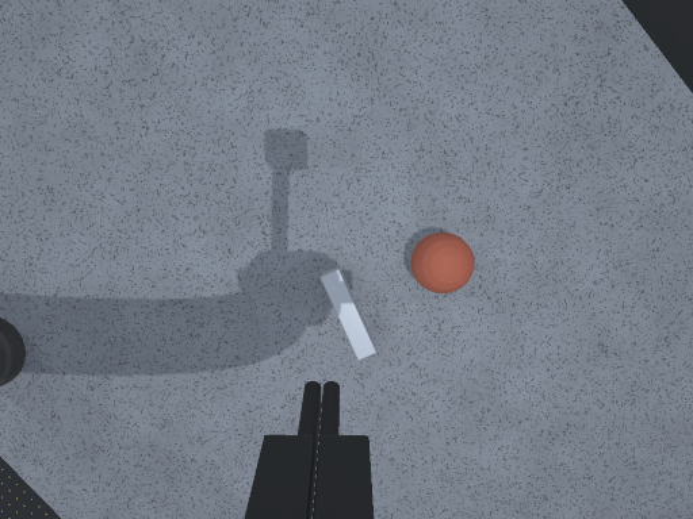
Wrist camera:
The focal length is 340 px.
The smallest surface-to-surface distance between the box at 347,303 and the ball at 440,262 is 7.1 centimeters.
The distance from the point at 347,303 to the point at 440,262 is 10.5 centimeters.
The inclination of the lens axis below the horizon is 86°.
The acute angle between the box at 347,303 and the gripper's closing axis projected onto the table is 65°.
